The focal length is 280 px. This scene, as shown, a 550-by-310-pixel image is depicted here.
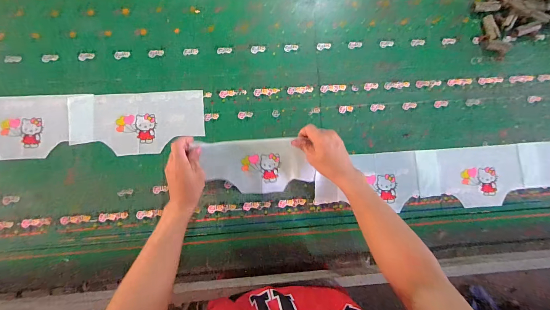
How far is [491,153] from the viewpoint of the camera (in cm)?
63.9

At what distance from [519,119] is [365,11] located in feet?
1.443

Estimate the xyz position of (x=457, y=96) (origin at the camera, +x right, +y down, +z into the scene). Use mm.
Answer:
(427, -136, 652)

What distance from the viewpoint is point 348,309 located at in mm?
411

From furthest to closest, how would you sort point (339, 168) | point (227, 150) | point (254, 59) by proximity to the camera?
point (254, 59)
point (227, 150)
point (339, 168)

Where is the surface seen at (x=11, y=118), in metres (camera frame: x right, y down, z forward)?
(-0.565, -0.079, 0.596)

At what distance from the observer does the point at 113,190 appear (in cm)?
59.7

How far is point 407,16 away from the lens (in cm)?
66.1

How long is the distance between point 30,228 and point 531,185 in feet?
3.689

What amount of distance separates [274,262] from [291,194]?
153mm

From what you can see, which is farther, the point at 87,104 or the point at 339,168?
the point at 87,104

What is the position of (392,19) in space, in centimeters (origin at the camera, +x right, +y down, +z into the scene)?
(28.0, -32.2, 66.0)

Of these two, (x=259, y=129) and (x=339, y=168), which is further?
(x=259, y=129)

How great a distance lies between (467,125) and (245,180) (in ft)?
1.741

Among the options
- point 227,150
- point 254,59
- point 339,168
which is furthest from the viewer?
point 254,59

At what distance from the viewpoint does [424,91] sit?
0.647 m

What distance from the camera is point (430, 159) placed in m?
0.638

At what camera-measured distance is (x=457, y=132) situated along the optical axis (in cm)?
65.2

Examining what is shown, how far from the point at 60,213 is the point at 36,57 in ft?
1.138

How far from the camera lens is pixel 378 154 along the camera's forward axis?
0.634 m

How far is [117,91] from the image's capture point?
0.621 meters

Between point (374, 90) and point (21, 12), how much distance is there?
81.8cm

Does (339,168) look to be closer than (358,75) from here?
Yes
